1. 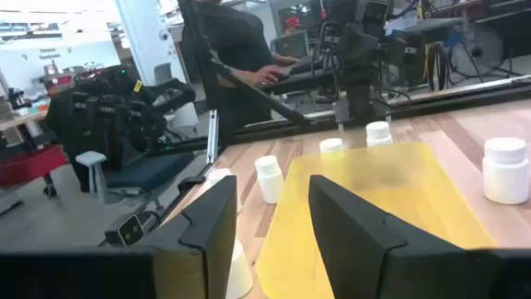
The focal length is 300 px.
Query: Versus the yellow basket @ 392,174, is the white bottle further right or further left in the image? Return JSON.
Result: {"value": "right"}
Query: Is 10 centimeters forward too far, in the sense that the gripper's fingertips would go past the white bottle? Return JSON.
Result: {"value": false}
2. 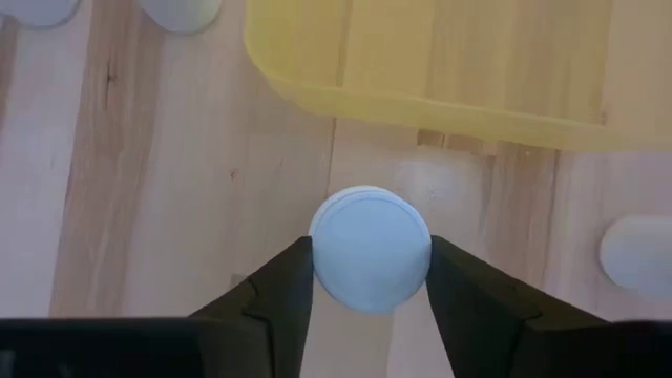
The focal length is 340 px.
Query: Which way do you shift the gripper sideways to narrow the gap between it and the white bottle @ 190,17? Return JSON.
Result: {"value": "left"}
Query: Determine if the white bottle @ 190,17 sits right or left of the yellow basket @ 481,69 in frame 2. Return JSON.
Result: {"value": "left"}
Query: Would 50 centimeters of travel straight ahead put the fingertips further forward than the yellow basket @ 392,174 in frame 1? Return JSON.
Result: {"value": true}
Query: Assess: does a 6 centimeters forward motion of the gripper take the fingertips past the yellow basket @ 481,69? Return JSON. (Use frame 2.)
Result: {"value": false}
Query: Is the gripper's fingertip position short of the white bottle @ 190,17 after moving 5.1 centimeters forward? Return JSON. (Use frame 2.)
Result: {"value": true}
